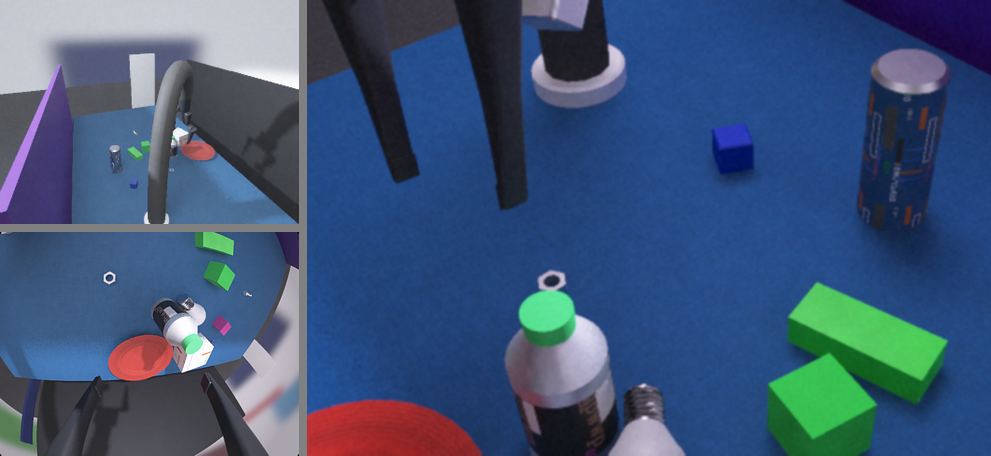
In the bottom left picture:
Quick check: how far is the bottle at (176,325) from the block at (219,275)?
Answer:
Roughly 5.7 inches
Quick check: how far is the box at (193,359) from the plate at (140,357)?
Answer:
Roughly 5.6 inches
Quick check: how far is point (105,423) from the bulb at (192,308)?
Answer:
Roughly 22.0 inches
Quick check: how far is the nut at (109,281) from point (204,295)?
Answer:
Roughly 8.5 inches
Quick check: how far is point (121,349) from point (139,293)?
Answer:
Roughly 5.1 inches
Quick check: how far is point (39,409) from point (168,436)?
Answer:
Roughly 26.3 inches
